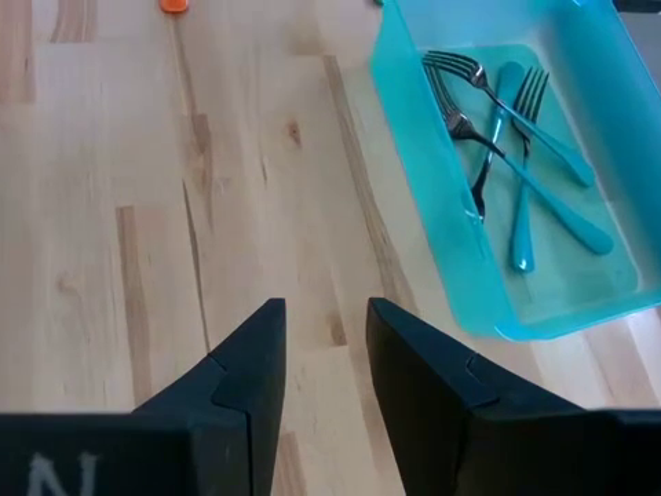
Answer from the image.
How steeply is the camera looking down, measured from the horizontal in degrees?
66 deg
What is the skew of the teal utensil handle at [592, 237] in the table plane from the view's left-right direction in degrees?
36 deg
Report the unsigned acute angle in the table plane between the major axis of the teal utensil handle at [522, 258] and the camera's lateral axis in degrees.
85 deg
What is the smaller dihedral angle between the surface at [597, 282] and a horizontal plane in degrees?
1 deg
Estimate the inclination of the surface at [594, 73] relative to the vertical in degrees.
2 deg
